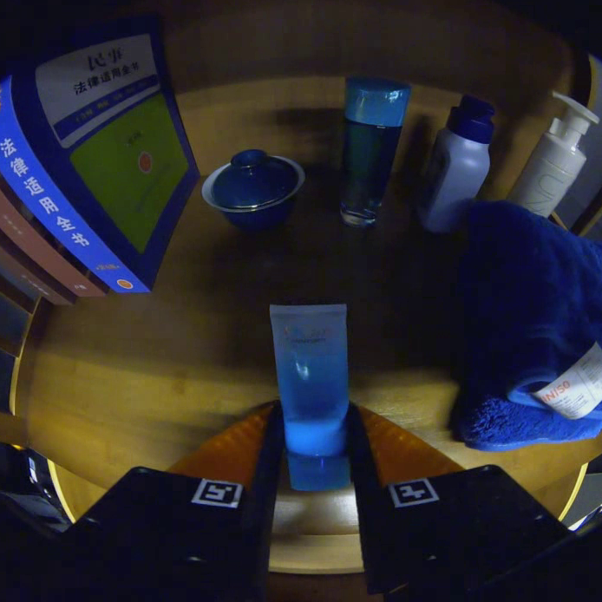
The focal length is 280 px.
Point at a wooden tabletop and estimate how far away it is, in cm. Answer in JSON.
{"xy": [147, 368], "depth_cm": 16.3}
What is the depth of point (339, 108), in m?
0.191
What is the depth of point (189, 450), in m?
0.135
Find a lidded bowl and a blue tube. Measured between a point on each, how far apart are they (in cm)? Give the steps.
Lidded bowl: pixel (253, 188), depth ~ 17.4 cm
Blue tube: pixel (310, 376), depth ~ 12.4 cm
Gap in the image plane ~ 13.2 cm
Depth gap = 17.4 - 12.4 = 5.0 cm
Distance = sqrt(gap in the image plane**2 + depth gap**2) = sqrt(13.2**2 + 5.0**2) = 14.1 cm
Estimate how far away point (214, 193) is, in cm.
18.0
